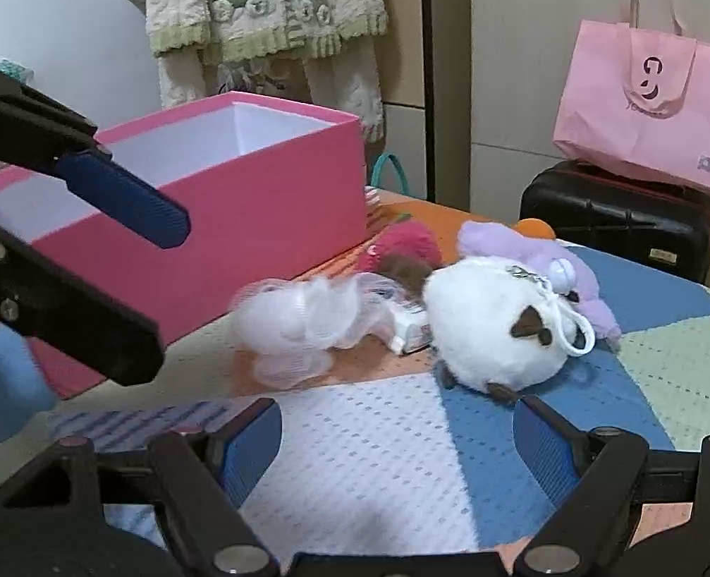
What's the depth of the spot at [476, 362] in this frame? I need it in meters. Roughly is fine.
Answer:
0.27 meters
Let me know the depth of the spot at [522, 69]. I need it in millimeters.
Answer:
969 millimeters
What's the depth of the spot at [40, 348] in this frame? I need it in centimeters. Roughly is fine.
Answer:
28 centimeters
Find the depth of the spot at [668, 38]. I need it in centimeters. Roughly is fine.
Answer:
71 centimeters
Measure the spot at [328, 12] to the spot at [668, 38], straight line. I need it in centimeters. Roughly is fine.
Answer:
74 centimeters
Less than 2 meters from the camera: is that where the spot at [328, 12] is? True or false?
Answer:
true
